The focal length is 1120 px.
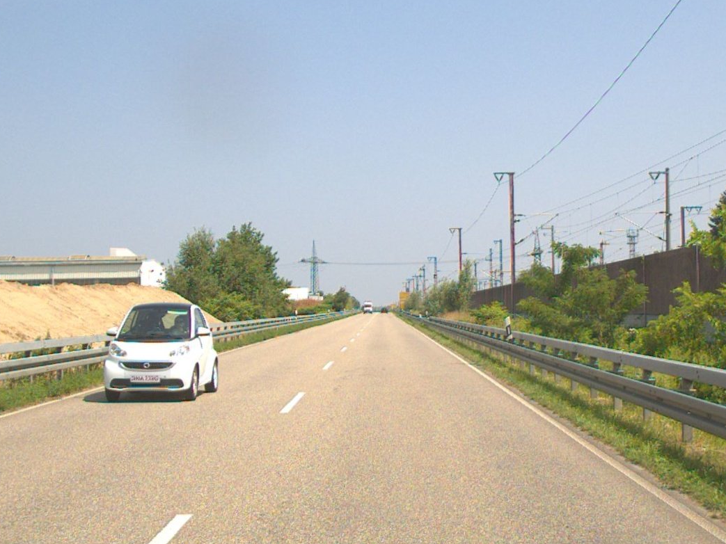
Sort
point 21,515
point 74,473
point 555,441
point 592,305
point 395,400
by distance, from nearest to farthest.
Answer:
1. point 21,515
2. point 74,473
3. point 555,441
4. point 395,400
5. point 592,305

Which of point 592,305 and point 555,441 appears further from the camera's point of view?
point 592,305

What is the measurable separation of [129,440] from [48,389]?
21.8ft

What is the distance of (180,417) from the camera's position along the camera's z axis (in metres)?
15.6

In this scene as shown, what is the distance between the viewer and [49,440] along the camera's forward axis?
1296 centimetres

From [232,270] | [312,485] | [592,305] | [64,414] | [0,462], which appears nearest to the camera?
[312,485]

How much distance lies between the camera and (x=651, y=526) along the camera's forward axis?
7.93 m

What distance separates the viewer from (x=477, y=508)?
28.2 ft

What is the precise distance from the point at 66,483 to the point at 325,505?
258 centimetres

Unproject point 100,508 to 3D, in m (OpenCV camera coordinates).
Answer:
(-2.01, 1.73, 8.70)

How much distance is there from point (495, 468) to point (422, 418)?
485cm

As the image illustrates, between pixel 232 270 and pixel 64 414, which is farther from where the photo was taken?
pixel 232 270

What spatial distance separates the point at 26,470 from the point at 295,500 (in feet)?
10.2

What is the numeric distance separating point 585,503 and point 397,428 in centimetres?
543

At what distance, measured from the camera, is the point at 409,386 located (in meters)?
21.8

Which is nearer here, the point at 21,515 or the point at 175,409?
the point at 21,515

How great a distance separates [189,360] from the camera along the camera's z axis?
765 inches

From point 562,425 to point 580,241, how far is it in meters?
28.0

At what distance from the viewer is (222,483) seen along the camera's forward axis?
9716 millimetres

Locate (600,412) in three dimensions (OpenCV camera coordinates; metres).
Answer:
(3.26, 1.85, 15.30)

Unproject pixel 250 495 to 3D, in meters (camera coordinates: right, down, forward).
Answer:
(-0.91, 1.73, 9.12)

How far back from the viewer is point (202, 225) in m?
77.6

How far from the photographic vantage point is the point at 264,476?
400 inches
